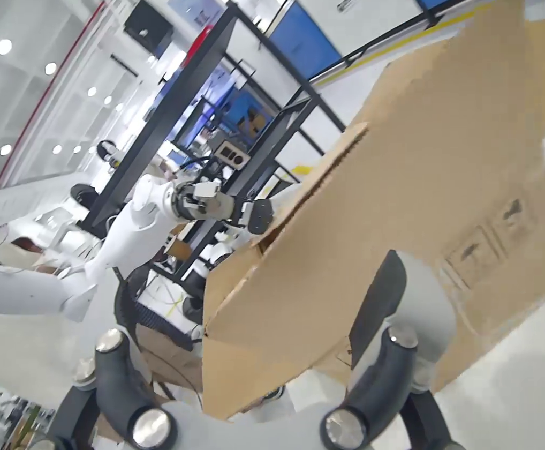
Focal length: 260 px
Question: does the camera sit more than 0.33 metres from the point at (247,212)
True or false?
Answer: True.

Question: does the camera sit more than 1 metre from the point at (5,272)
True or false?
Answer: False.

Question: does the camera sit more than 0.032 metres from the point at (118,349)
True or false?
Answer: True.

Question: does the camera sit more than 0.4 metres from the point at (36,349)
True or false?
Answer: True.

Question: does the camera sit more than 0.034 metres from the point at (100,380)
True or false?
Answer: True.

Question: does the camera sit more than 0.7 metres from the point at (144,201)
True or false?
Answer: False.

